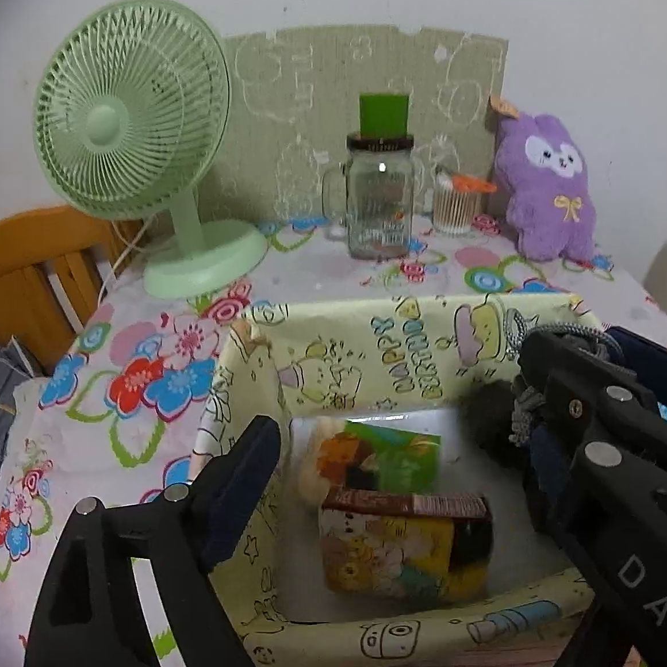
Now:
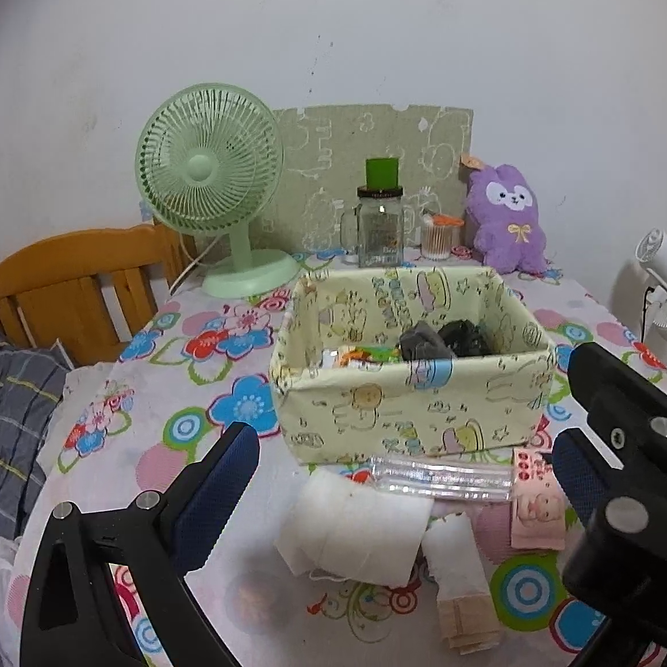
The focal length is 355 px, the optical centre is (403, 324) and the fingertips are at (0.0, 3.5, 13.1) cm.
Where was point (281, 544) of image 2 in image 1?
out of view
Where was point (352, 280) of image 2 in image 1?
[333, 321]
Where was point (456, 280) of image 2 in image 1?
[521, 317]
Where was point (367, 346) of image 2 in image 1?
[363, 420]
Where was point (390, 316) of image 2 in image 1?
[403, 376]
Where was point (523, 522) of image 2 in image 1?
out of view
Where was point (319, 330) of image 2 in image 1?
[281, 396]
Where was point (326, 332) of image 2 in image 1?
[294, 397]
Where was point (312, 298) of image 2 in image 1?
[262, 356]
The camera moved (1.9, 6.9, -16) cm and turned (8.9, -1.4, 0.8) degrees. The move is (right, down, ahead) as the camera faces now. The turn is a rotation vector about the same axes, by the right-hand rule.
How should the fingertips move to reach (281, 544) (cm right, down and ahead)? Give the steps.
In image 1: out of view, so can't triangulate
Estimated depth ≈ 19.1 cm
Right of the camera ≈ -8.0 cm
Down from the camera ≈ 14.5 cm
From the fingertips = (right, down, depth) − fingertips = (-8.0, 14.5, 19.1) − (0.0, 3.5, 13.1) = (-8.0, 11.0, 6.0) cm
Between the fingers? no
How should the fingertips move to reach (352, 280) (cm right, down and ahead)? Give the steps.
In image 1: (333, 321)
Lens distortion: small
Without the rotation = (333, 321) rotated by (-8.9, 1.4, -0.8) degrees = (342, 377)
Disparity in y = 377 − 280 = 97 px
Pixels from centre = 377 − 324 = 53 px
Depth = (focal length × move down − pixels from centre × move ahead) ÷ disparity = (355 × 6.9 − 53 × (-16)) ÷ 97 = (2449.5 − (-848)) ÷ 97 = 3297.5 ÷ 97 = 34.0 cm
Right of the camera = (x − centre x) × depth ÷ focal length = (352 − 403) × 34.0 ÷ 355 = -4.9 cm
Down from the camera = (y − centre y) × depth ÷ focal length = (280 − 324) × 34.0 ÷ 355 = -4.2 cm
From the fingertips = (right, down, depth) − fingertips = (-4.9, -4.2, 34.0) − (0.0, 3.5, 13.1) = (-4.9, -7.7, 20.9) cm
Between the fingers? no
